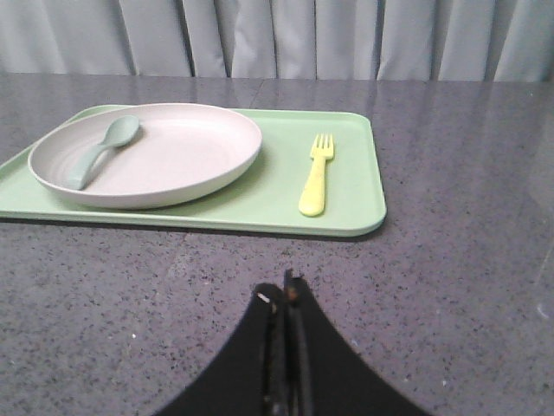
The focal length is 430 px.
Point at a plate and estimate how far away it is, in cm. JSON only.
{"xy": [189, 149], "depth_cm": 48.5}
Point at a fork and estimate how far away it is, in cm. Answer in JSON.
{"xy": [312, 199], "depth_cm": 38.2}
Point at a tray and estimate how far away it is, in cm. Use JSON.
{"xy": [258, 203], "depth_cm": 38.7}
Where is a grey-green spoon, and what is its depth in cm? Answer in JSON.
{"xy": [122, 130], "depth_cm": 49.9}
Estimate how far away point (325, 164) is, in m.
0.45
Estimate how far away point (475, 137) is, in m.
0.51
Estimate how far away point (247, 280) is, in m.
0.30
